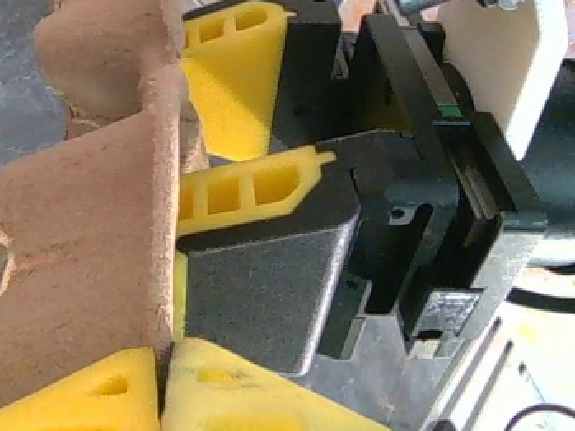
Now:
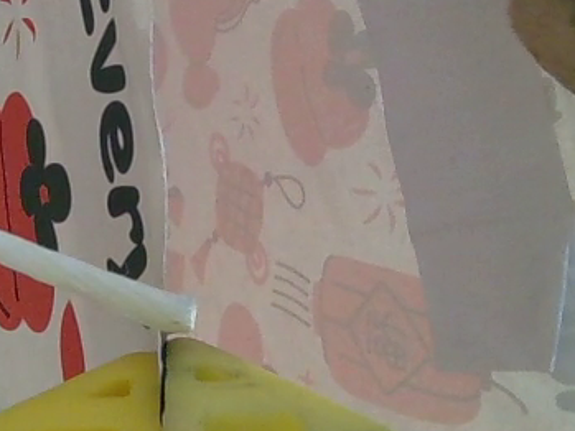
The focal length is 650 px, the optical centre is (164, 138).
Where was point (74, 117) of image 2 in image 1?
hidden
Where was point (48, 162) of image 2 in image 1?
hidden
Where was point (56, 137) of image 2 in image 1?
hidden
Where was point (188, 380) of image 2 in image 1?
on the gripper
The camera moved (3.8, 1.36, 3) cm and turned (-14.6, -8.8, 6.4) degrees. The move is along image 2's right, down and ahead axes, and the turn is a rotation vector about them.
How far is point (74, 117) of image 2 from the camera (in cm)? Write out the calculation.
Same point in image 1: hidden, so can't triangulate
Depth ≈ 11.0 cm
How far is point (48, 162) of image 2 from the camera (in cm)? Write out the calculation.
Same point in image 1: hidden, so can't triangulate
Depth ≈ 12.0 cm
